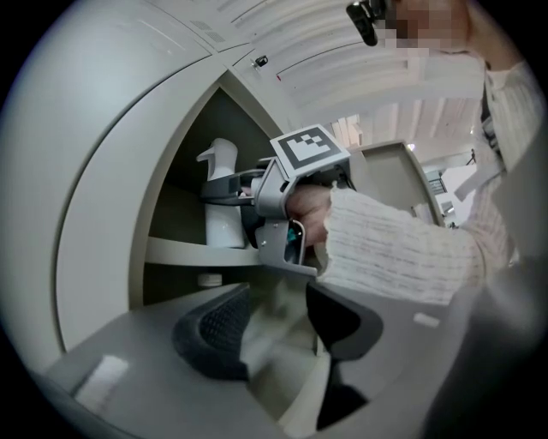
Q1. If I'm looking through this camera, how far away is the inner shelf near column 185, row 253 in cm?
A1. 9.7 centimetres.

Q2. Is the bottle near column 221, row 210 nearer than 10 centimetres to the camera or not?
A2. No.

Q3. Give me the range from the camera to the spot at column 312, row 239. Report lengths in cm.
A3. 12.5 centimetres.

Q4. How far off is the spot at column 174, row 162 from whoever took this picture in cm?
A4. 27.8 centimetres.

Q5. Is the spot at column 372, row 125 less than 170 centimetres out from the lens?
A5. No.

